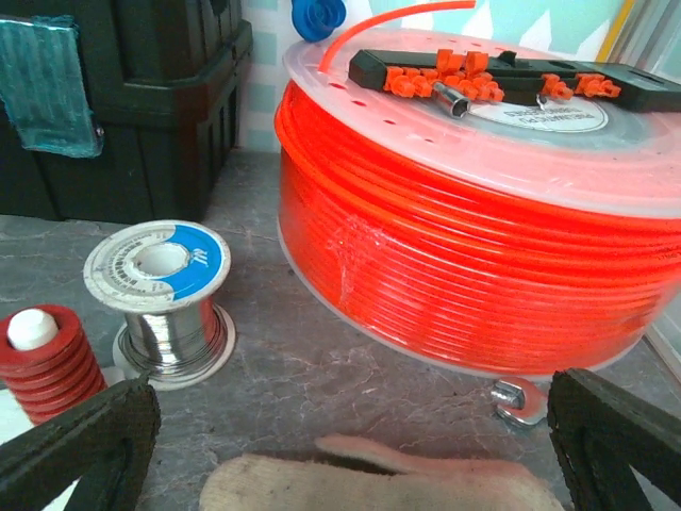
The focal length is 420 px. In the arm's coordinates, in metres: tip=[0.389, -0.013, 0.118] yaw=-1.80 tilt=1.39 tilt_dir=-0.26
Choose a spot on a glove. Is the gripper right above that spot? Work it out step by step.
Glove: pixel (372, 479)
Going straight down, the gripper lands: below the image
Gap right in the image: about 0.024 m
Gap up in the image: about 0.018 m
Image right, in the arm's axes = (cos(yaw), sin(yaw)) = (cos(-1.80), sin(-1.80)) = (-0.227, -0.974)
Image up, in the arm's axes = (-sin(yaw), cos(yaw)) = (0.974, -0.227)
Move = gap right * image right + gap up * image up = 0.024 * (-0.227, -0.974) + 0.018 * (0.974, -0.227) = (0.012, -0.027) m
New position = tip + move = (0.389, -0.013) + (0.012, -0.027) = (0.401, -0.040) m
Distance to move = sqrt(0.012^2 + (-0.027)^2) = 0.030 m
Lined up (within 0.02 m)? 0.030 >= 0.02, so no
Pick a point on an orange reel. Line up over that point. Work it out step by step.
Orange reel: pixel (479, 245)
Going straight down, the gripper lands: below the image
Gap right in the image: about 0.068 m
Gap up in the image: about 0.101 m
Image right, in the arm's axes = (cos(yaw), sin(yaw)) = (cos(-1.80), sin(-1.80)) = (-0.227, -0.974)
Image up, in the arm's axes = (-sin(yaw), cos(yaw)) = (0.974, -0.227)
Move = gap right * image right + gap up * image up = 0.068 * (-0.227, -0.974) + 0.101 * (0.974, -0.227) = (0.083, -0.089) m
New position = tip + move = (0.389, -0.013) + (0.083, -0.089) = (0.472, -0.102) m
Distance to move = sqrt(0.083^2 + (-0.089)^2) = 0.122 m
Lined up before moving (within 0.02 m)? 0.122 >= 0.02, so no
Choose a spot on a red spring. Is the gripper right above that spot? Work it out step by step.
Red spring: pixel (43, 357)
Going straight down, the gripper lands: below the image
Gap right in the image: about -0.100 m
Gap up in the image: about 0.035 m
Image right, in the arm's axes = (cos(yaw), sin(yaw)) = (cos(-1.80), sin(-1.80)) = (-0.227, -0.974)
Image up, in the arm's axes = (-sin(yaw), cos(yaw)) = (0.974, -0.227)
Move = gap right * image right + gap up * image up = -0.100 * (-0.227, -0.974) + 0.035 * (0.974, -0.227) = (0.057, 0.089) m
New position = tip + move = (0.389, -0.013) + (0.057, 0.089) = (0.446, 0.076) m
Distance to move = sqrt(0.057^2 + 0.089^2) = 0.106 m
Lined up (within 0.02 m)? 0.106 >= 0.02, so no
